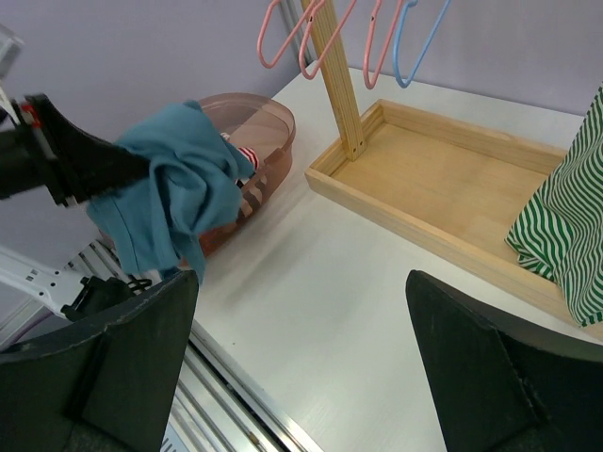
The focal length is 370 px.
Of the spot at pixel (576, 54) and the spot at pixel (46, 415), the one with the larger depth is the spot at pixel (576, 54).
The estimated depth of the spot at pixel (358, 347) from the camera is 530 millimetres.
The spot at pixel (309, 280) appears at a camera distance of 621 millimetres.
